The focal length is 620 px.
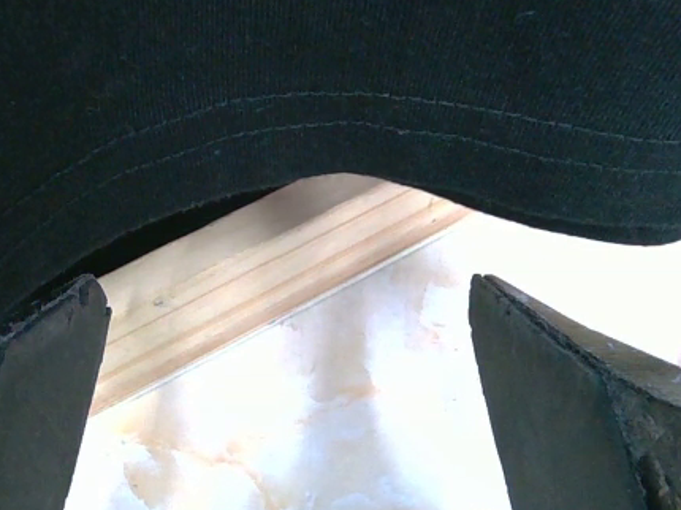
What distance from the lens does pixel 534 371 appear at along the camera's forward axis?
114 millimetres

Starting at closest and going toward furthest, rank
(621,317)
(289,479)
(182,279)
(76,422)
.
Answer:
1. (76,422)
2. (182,279)
3. (289,479)
4. (621,317)

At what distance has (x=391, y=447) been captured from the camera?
0.207 meters

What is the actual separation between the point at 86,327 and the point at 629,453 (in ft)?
0.342

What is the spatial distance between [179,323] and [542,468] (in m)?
0.121

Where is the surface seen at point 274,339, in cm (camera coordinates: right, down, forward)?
(-2.4, 3.1, 22.8)

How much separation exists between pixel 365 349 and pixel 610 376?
0.139 m

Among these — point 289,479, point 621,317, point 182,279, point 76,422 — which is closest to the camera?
point 76,422

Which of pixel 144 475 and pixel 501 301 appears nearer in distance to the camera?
pixel 501 301

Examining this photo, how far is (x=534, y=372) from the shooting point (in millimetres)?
114

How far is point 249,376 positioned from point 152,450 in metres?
0.041

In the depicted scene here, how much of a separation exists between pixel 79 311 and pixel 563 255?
179 mm

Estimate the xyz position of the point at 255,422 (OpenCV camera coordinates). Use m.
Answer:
(-0.029, 0.057, 0.213)

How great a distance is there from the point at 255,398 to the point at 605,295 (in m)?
0.130

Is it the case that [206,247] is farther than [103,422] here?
No

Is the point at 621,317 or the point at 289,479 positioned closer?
the point at 289,479

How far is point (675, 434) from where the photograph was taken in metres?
0.074

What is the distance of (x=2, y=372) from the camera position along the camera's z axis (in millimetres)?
93

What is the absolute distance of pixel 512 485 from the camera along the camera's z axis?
12.7 cm

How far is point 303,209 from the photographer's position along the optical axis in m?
0.191

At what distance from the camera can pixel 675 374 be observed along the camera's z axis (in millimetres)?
92

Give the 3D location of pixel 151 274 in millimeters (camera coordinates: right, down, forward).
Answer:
(-56, 6, 179)

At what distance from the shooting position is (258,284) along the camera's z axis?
0.667ft
